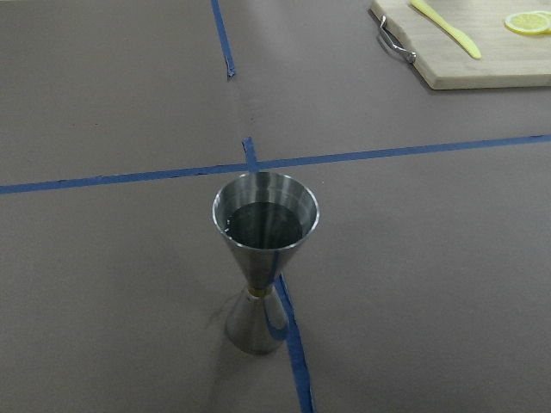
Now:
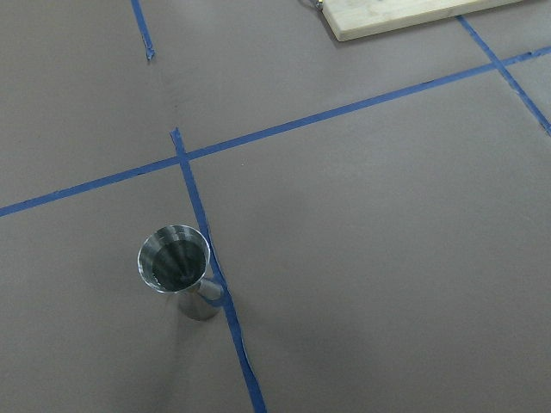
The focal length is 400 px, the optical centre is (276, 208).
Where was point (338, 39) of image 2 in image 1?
[432, 86]
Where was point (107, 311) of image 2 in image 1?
[127, 320]
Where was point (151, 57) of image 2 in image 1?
[231, 76]
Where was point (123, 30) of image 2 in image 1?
[207, 52]
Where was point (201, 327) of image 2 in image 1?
[253, 364]
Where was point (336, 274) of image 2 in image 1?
[444, 323]
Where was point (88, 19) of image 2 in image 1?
[173, 40]
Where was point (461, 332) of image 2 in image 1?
out of view
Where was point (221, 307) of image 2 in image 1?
[284, 341]
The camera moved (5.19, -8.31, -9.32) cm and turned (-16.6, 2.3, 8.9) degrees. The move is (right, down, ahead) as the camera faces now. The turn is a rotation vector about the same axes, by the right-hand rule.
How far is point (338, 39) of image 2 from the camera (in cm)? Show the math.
In image 1: (432, 86)
Lens distortion: small
Corrected for the turn = (432, 86) rotated by (16.6, -2.3, -8.9) degrees = (403, -80)
Shift in y = -80 - 39 = -119 px
Pixels from centre = -80 - 208 = -288 px
Depth = (focal length · move down - pixels from centre · move ahead) / shift = (400 · (-8.31) - (-288) · (-9.32)) / (-119) = (-3324 - 2684.16) / (-119) = -6008.16 / (-119) = 50.5 cm
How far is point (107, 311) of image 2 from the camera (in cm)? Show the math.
In image 1: (127, 320)
Lens distortion: small
Corrected for the turn = (127, 320) rotated by (16.6, -2.3, -8.9) degrees = (125, 225)
Shift in y = 225 - 311 = -86 px
Pixels from centre = 225 - 208 = 17 px
Depth = (focal length · move down - pixels from centre · move ahead) / shift = (400 · (-8.31) - 17 · (-9.32)) / (-86) = (-3324 - (-158.44)) / (-86) = -3165.56 / (-86) = 36.8 cm
